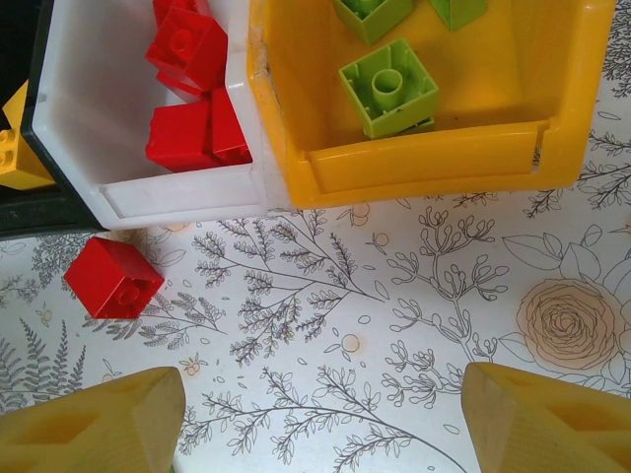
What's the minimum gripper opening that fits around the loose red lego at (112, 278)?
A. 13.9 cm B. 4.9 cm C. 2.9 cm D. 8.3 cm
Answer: B
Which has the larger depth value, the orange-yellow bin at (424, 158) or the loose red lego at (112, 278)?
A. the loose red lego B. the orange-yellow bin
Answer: A
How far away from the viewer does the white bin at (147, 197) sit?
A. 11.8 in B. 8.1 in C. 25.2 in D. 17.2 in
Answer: B
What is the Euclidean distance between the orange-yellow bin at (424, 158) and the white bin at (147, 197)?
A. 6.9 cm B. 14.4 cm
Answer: B
